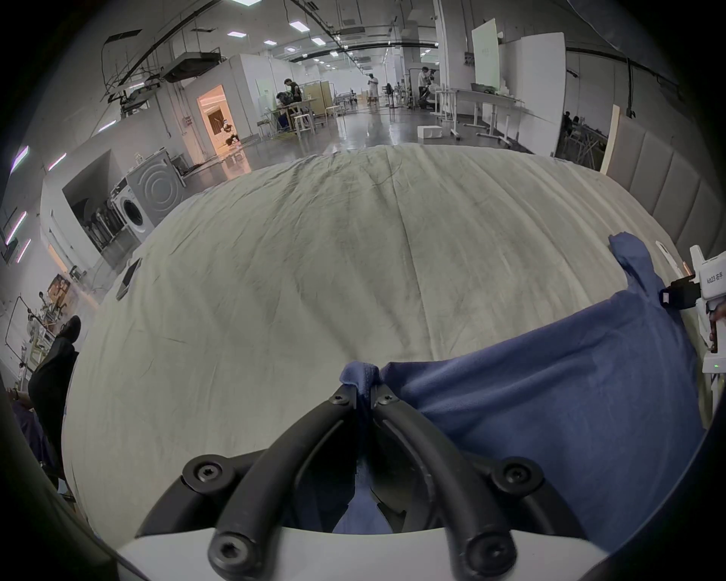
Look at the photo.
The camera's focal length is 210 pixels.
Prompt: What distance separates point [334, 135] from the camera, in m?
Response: 3.10

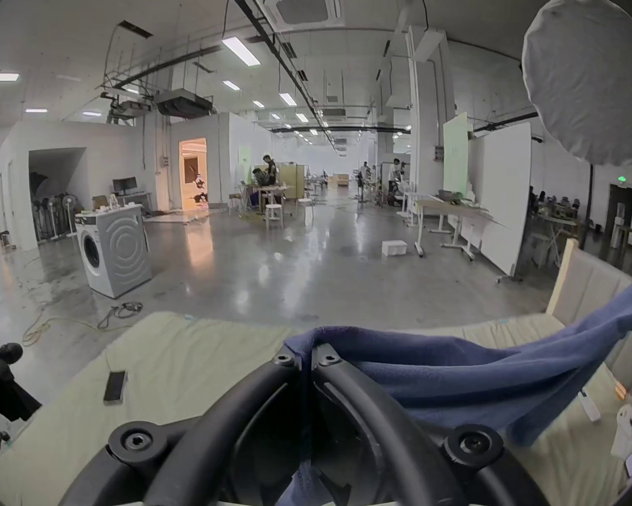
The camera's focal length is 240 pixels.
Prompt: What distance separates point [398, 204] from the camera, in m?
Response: 6.82

